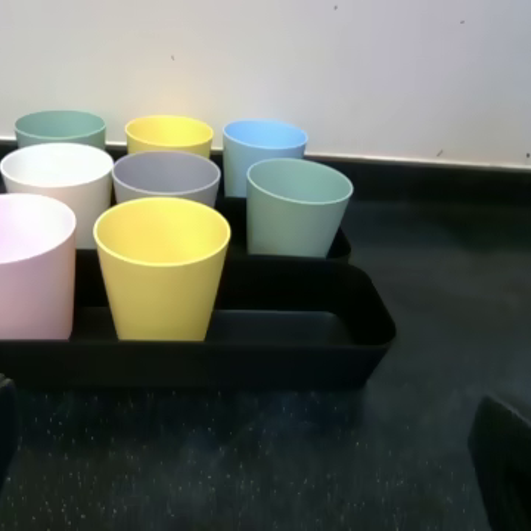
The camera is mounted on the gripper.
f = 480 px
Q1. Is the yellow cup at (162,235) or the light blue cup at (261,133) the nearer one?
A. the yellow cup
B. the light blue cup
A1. A. the yellow cup

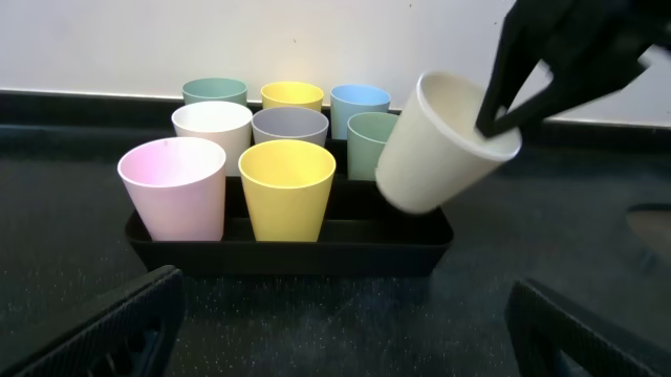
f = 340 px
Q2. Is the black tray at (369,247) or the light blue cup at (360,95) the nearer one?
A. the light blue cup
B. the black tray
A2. B. the black tray

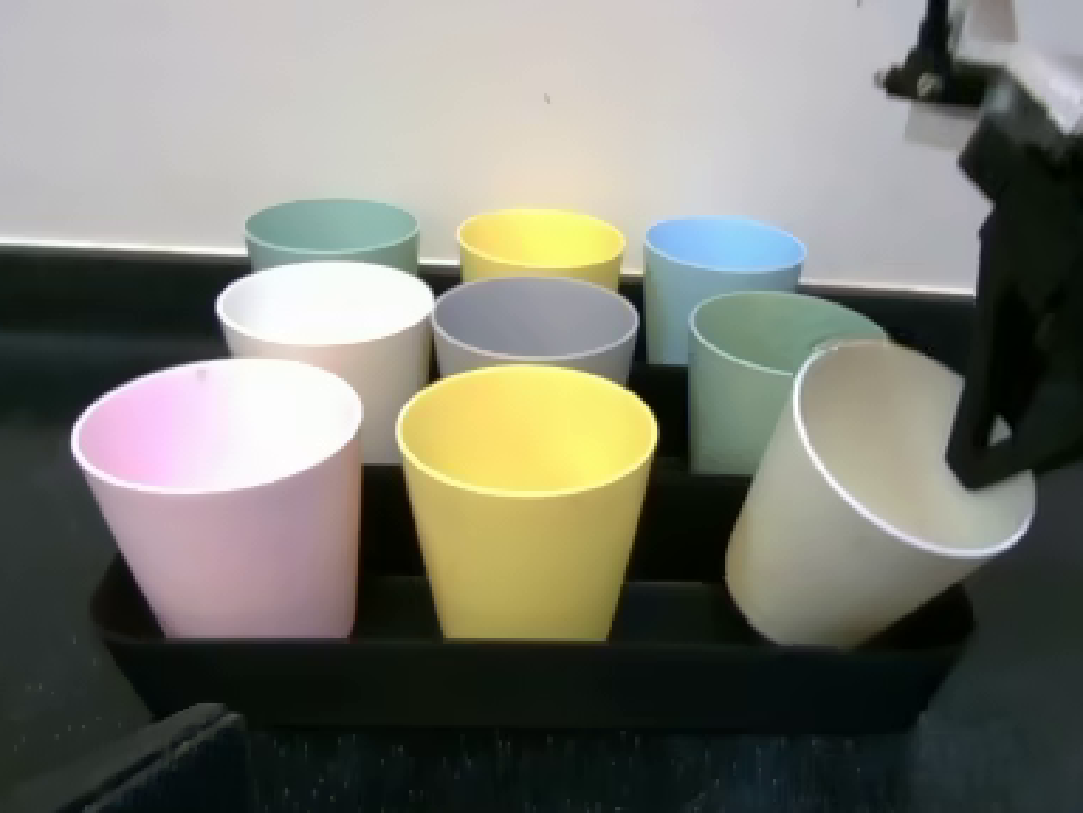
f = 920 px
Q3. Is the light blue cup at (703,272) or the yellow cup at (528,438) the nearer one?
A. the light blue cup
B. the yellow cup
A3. B. the yellow cup

